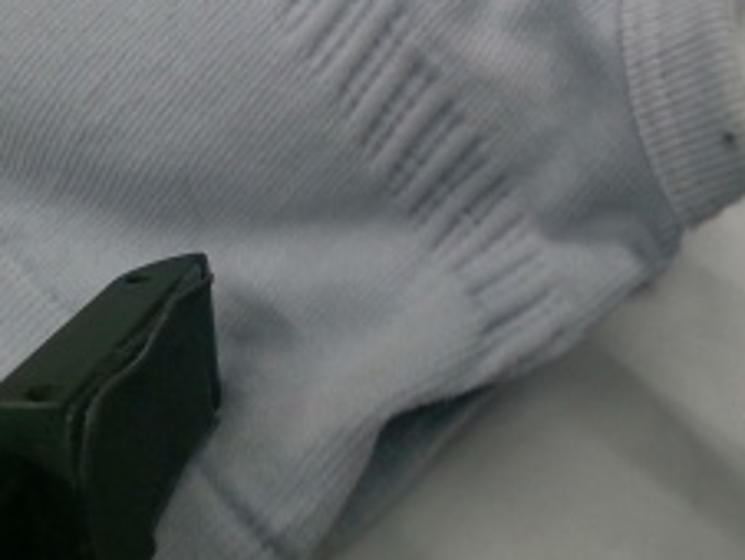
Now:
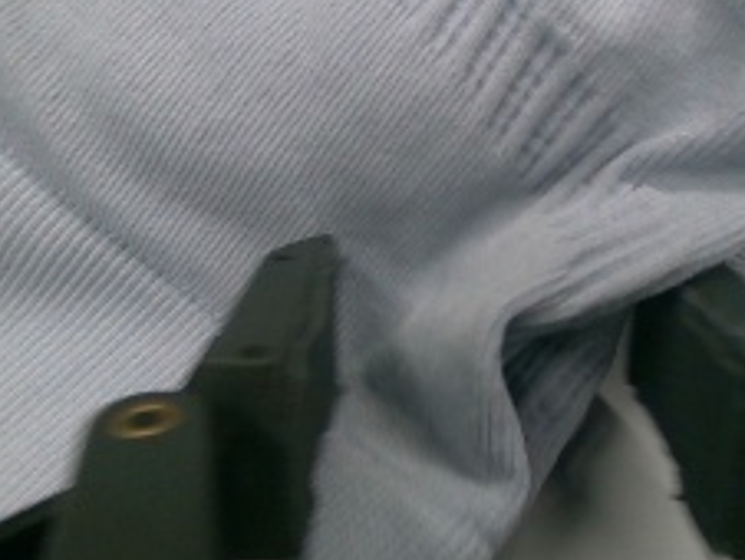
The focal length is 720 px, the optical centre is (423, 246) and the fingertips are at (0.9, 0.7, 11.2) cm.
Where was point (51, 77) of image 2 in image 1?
out of view
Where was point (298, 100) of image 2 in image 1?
[173, 108]
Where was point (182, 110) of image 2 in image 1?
[60, 113]
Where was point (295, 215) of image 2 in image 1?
[172, 215]
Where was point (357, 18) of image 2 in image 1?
[235, 31]
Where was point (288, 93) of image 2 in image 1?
[163, 101]
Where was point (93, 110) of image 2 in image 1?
out of view
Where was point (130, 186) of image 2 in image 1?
[12, 183]
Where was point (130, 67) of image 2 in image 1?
[8, 69]
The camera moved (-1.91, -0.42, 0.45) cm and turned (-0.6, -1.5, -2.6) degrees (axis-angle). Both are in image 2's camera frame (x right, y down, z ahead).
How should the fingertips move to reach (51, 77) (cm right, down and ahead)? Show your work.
Same point in image 1: out of view, so can't triangulate
Depth ≈ 11.8 cm
Right of the camera = (x − centre x) × depth / focal length = (51 − 423) × 11.8 / 720 = -6.1 cm
Down from the camera = (y − centre y) × depth / focal length = (77 − 246) × 11.8 / 720 = -2.8 cm
From the fingertips = (right, down, depth) − fingertips = (-6.1, -2.8, 11.8) − (0.9, 0.7, 11.2) = (-7.0, -3.5, 0.6) cm
Between the fingers? no
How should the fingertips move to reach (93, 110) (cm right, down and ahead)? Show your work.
Same point in image 1: out of view, so can't triangulate
Depth ≈ 11.3 cm
Right of the camera = (x − centre x) × depth / focal length = (93 − 423) × 11.3 / 720 = -5.2 cm
Down from the camera = (y − centre y) × depth / focal length = (110 − 246) × 11.3 / 720 = -2.1 cm
From the fingertips = (right, down, depth) − fingertips = (-5.2, -2.1, 11.3) − (0.9, 0.7, 11.2) = (-6.1, -2.8, 0.1) cm
Between the fingers? no
